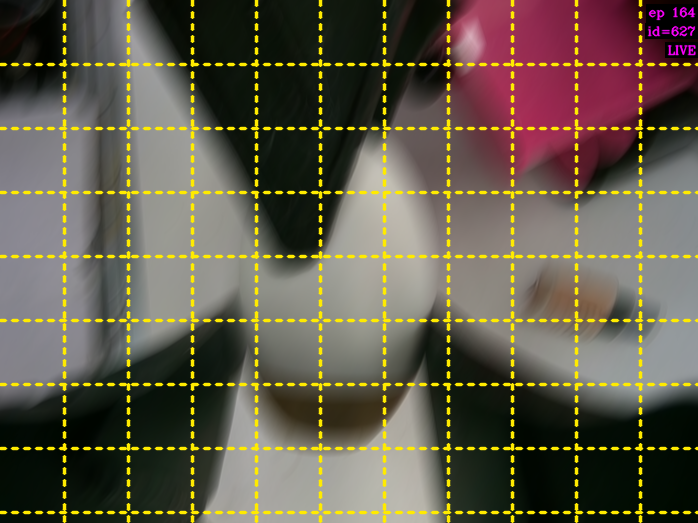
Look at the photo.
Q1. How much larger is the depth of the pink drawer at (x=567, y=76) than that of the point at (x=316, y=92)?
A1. 17 cm

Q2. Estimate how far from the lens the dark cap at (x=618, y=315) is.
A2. 33 cm

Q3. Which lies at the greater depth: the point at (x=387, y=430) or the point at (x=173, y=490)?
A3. the point at (x=387, y=430)

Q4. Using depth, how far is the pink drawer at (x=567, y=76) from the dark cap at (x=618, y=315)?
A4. 18 cm

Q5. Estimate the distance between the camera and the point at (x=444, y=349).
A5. 11 cm

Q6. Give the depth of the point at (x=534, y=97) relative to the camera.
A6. 26 cm

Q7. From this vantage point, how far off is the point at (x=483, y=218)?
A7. 38 cm

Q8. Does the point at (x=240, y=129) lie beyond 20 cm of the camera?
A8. no

